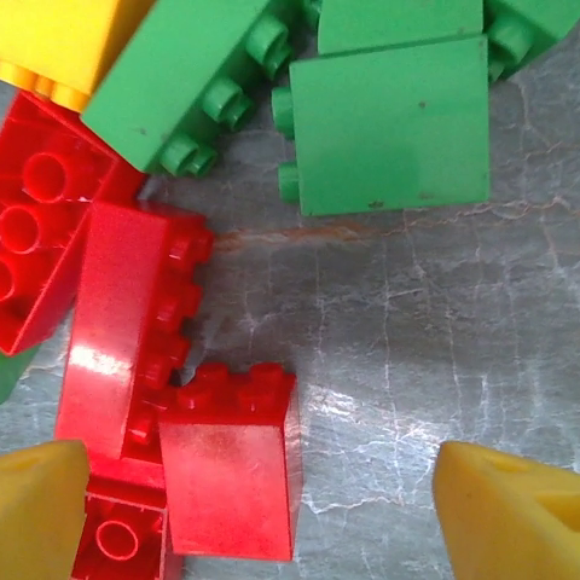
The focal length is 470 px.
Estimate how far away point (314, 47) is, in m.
0.12
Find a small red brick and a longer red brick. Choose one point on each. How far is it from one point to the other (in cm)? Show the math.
Small red brick: pixel (230, 465), depth ~ 11.6 cm
Longer red brick: pixel (129, 326), depth ~ 11.3 cm
Difference in the image plane ~ 4.2 cm
Depth difference = 11.6 - 11.3 = 0.3 cm
Total distance = sqrt(difference in the image plane**2 + depth difference**2) = sqrt(4.2**2 + 0.3**2) = 4.2 cm
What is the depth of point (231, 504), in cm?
11.8
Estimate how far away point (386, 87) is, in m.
0.09
